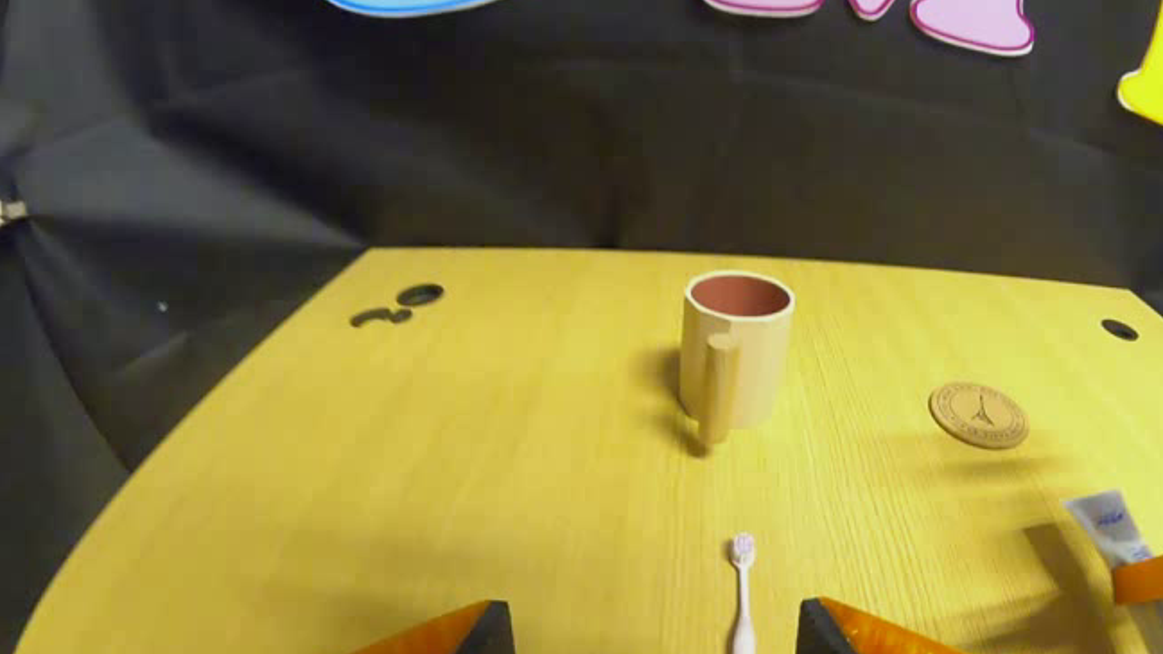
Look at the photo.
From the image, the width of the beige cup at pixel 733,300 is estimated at 7.3cm.
